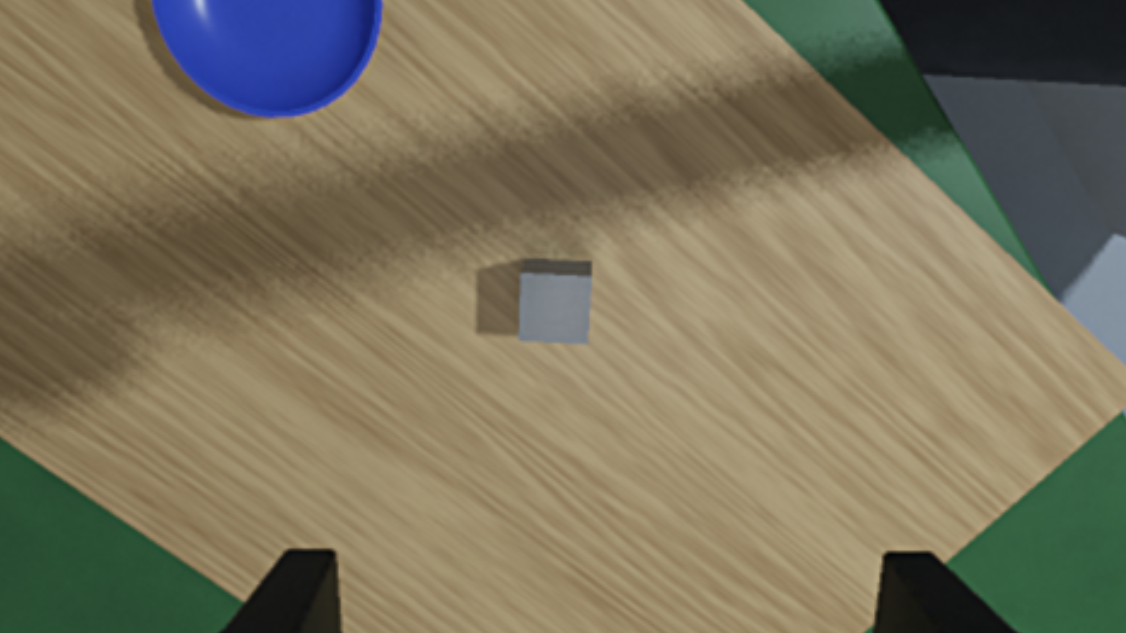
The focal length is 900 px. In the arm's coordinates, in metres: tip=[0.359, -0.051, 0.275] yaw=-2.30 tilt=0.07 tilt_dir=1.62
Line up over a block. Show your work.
Block: pixel (554, 300)
Going straight down, the gripper lands at: (598, 226)
Gap right in the image ≈ -0.021 m
Gap up in the image ≈ -0.029 m
Image right, in the arm's axes = (cos(yaw), sin(yaw)) = (cos(-2.30), sin(-2.30)) = (-0.666, -0.746)
Image up, in the arm's axes = (-sin(yaw), cos(yaw)) = (0.746, -0.666)
Move = gap right × image right + gap up × image up = -0.021 × (-0.666, -0.746) + (-0.029) × (0.746, -0.666) = (-0.008, 0.035) m
New position = tip + move = (0.359, -0.051) + (-0.008, 0.035) = (0.351, -0.016) m
Distance to move = √((-0.008)² + 0.035²) = 0.036 m
Lined up already (within 0.02 m)? 0.036 ≥ 0.02, so no
